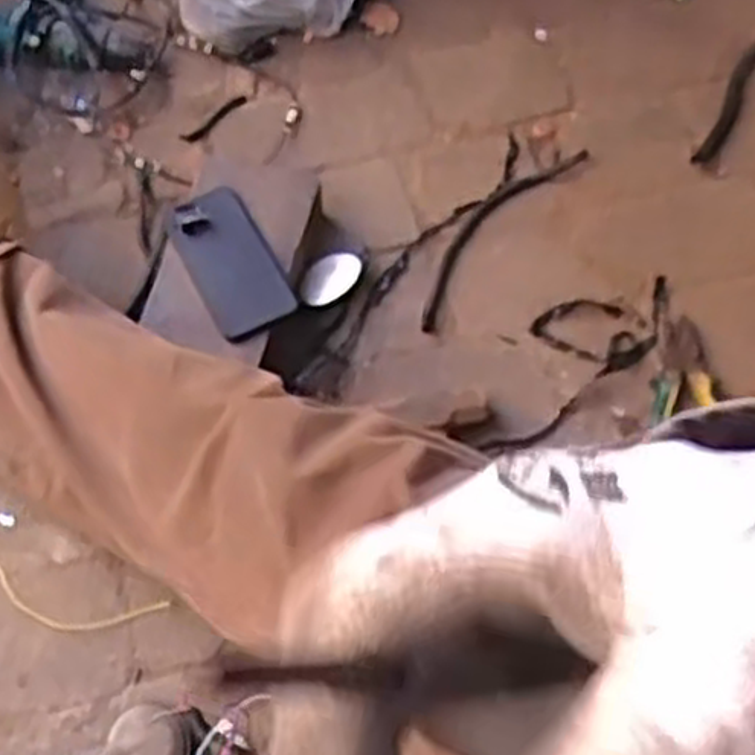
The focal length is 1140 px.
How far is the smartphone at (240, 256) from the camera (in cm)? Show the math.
Edge pixels: (198, 197), (269, 332)
Physical size across the view: about 13.5 cm
Size in pixels = sqrt((269 - 198)^2 + (332 - 197)^2) = 153 px
Distance = focal length * physical size / size in pixels = 1140 * 13.5 / 153 = 100.6 cm
